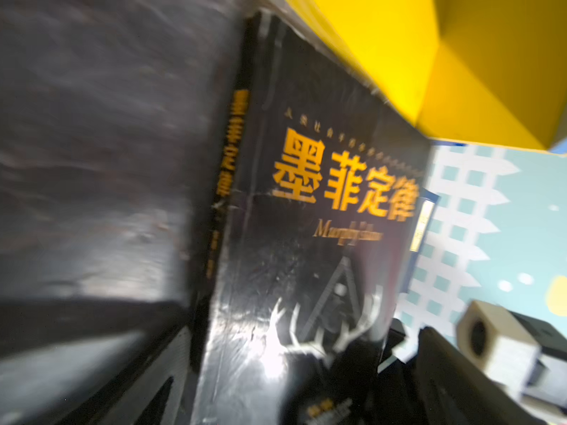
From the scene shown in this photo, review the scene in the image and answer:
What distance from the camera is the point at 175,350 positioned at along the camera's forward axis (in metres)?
0.090

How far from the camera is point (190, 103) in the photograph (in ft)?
0.271

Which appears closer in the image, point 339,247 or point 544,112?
point 339,247

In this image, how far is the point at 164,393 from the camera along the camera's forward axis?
86 millimetres

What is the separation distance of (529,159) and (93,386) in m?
0.672

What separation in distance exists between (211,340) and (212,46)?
4.00 inches

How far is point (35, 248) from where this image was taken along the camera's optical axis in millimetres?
65

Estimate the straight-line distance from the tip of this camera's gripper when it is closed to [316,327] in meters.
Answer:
0.042

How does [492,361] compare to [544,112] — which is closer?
[492,361]

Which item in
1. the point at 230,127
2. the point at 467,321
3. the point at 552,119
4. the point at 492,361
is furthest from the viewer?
the point at 552,119

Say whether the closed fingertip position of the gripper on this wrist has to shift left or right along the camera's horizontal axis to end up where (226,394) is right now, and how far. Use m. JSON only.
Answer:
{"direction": "left", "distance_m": 0.032}

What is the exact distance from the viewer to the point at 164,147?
81mm

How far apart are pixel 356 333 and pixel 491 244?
50.6 cm

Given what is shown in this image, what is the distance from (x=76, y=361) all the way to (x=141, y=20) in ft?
0.316

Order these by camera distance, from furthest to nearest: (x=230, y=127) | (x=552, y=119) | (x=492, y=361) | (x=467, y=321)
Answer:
(x=552, y=119)
(x=467, y=321)
(x=492, y=361)
(x=230, y=127)

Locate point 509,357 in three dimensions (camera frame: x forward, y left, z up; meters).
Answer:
(0.121, -0.122, -0.074)

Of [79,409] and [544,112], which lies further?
[544,112]

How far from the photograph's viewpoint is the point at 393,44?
0.172 meters

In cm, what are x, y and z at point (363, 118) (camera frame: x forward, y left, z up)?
(11.7, -4.1, 4.5)

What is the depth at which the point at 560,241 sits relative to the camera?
41.0 centimetres

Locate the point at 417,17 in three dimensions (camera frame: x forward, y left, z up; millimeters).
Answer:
(192, -115, 157)

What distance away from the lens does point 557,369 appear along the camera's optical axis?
11.5 cm

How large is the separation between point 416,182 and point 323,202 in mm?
90

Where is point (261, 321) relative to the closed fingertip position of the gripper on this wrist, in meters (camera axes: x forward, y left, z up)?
(0.014, 0.017, 0.002)

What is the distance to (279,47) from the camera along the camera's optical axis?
8.6 cm

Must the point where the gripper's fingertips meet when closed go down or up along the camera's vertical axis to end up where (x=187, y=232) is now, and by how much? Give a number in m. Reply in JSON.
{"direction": "up", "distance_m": 0.041}

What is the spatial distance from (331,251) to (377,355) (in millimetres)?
116
